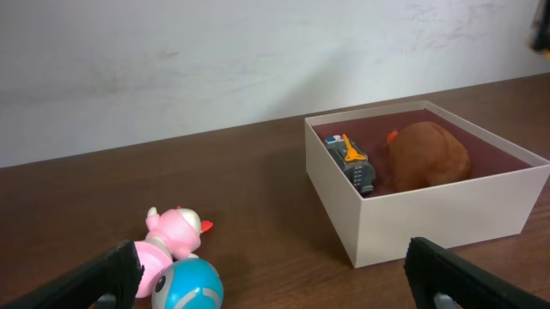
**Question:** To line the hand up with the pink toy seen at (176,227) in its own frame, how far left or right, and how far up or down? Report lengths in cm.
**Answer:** To line the gripper up with the pink toy seen at (176,227) in its own frame, it should move 10.8 cm left and 13.3 cm down.

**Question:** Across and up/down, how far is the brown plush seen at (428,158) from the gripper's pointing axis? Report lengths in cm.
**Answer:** To line the gripper up with the brown plush seen at (428,158) in its own frame, it should move 18.2 cm right and 7.7 cm down.

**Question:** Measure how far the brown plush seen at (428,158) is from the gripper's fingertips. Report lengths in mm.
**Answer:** The brown plush seen at (428,158) is located 300 mm from the end effector's fingertips.

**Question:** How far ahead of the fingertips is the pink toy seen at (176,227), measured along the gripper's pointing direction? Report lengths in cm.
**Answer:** Counting only the direction the gripper points, the pink toy seen at (176,227) is ahead of the jaw tips by 16.7 cm.

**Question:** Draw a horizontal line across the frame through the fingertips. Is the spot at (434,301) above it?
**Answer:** No.

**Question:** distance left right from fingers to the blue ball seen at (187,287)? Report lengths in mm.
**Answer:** Centering the tool tip on the blue ball seen at (187,287) calls for a sideways translation of 69 mm left.

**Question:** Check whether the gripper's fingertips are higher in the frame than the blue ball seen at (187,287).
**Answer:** Yes.

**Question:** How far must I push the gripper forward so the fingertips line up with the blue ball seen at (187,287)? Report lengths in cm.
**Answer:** Moving straight along its axis, the tool tip reaches the level of the blue ball seen at (187,287) after 8.0 cm.

